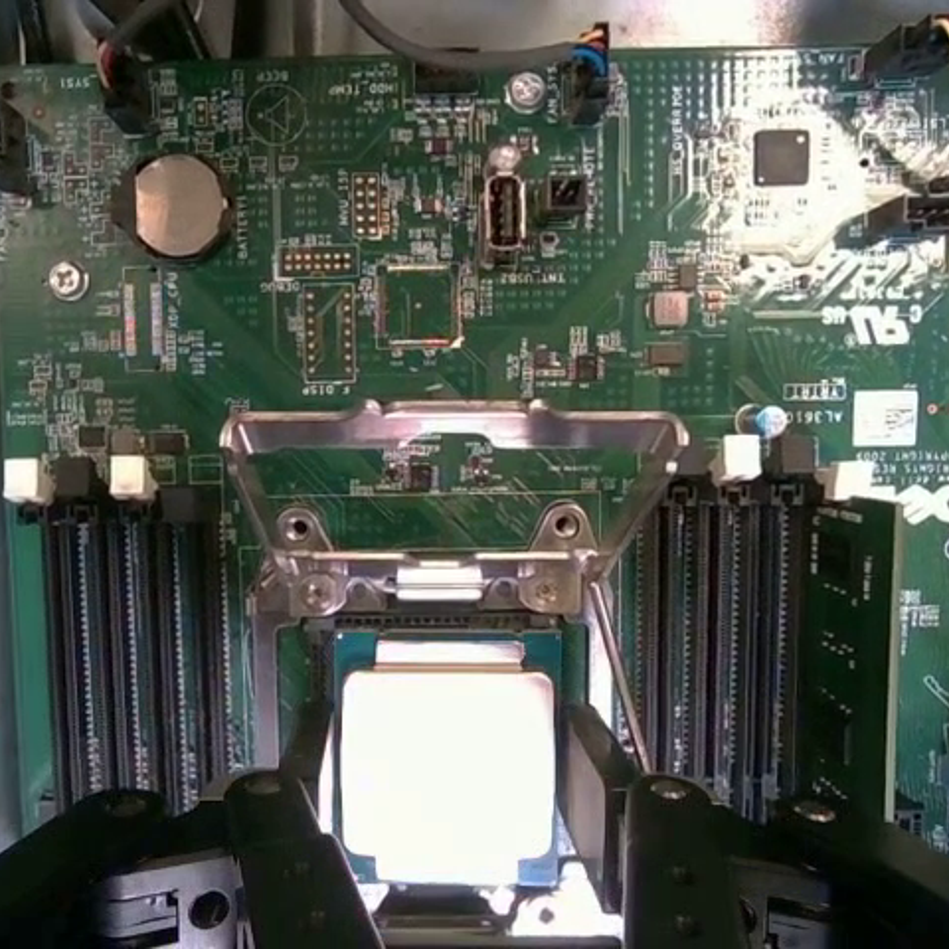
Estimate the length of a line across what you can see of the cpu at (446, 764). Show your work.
True size ≈ 4.4 cm
Opposite edges: (446, 641), (446, 886)
Size in the image = 886 − 641 = 245 px
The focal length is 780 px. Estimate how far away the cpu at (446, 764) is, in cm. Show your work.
Distance from the camera = focal length × true size ÷ size in the image = 780 × 4.4 ÷ 245 = 14.0 cm
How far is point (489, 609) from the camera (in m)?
0.160
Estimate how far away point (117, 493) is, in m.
0.146
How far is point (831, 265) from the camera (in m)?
0.159
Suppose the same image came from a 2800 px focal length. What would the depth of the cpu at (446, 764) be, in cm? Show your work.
Distance from the camera = focal length × true size ÷ size in the image = 2800 × 4.4 ÷ 245 = 50.3 cm
